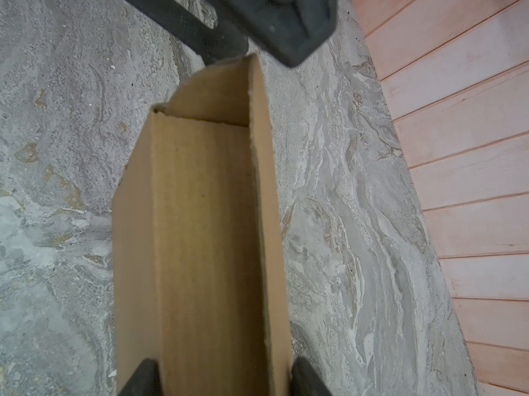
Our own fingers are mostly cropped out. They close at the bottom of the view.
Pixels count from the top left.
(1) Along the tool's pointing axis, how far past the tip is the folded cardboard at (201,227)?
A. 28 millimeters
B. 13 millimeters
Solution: A. 28 millimeters
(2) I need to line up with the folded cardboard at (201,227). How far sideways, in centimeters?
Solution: 1.0 centimeters to the left.
